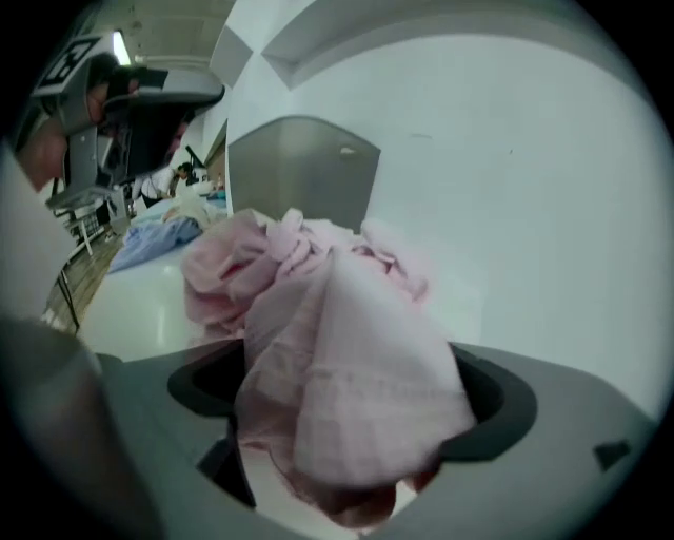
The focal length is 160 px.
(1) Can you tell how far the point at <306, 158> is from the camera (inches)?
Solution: The depth is 9.9in.
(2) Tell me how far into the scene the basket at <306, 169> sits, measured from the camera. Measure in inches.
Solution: 10.4in, roughly.
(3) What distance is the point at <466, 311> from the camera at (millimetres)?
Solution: Roughly 262mm.
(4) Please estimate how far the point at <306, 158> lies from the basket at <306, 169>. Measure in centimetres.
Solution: Around 1.9cm, point to point.
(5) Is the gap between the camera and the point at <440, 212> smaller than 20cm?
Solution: no
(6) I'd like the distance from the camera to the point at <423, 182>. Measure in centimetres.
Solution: Somewhere near 27.0cm.
